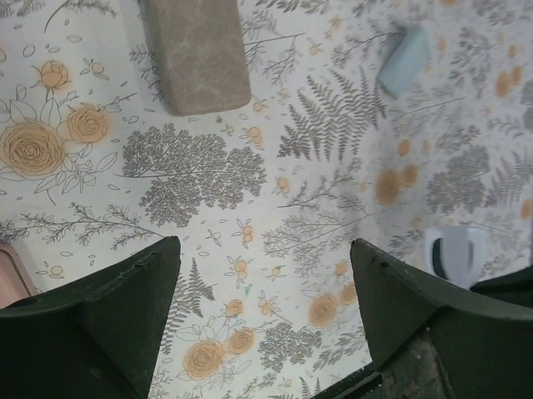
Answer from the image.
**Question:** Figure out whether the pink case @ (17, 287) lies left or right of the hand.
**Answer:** With the gripper as reference, the pink case @ (17, 287) sits to the left.

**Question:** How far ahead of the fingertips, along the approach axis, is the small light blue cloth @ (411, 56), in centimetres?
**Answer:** Counting only the direction the gripper points, the small light blue cloth @ (411, 56) is ahead of the jaw tips by 28.5 centimetres.

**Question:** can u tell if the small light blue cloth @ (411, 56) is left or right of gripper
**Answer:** The lateral correction needed for the small light blue cloth @ (411, 56) is to the right.

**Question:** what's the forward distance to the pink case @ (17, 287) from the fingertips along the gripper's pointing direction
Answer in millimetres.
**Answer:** The along-axis distance from the fingertips to the pink case @ (17, 287) works out to 14 millimetres.

